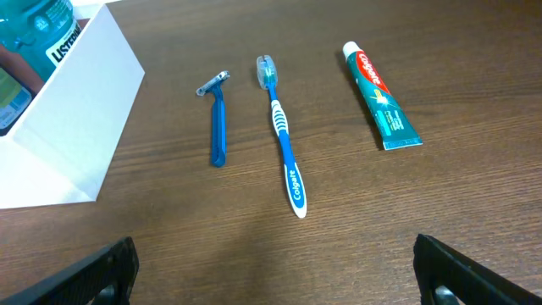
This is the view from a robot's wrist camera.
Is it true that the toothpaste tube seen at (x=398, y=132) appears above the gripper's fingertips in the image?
Yes.
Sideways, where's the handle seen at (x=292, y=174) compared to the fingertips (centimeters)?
About 2.0 cm right, I think.
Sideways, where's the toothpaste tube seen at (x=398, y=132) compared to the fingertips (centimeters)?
About 11.5 cm right, I think.
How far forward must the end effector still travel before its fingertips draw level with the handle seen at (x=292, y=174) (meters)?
The handle seen at (x=292, y=174) is 0.134 m ahead.
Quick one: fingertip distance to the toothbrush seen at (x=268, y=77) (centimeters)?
It's 24.0 cm.
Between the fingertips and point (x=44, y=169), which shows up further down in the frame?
In the frame, the fingertips appear further down.
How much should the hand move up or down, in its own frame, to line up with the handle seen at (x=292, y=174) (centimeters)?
Move 4.5 cm down.
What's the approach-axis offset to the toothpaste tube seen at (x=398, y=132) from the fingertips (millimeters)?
About 158 mm.
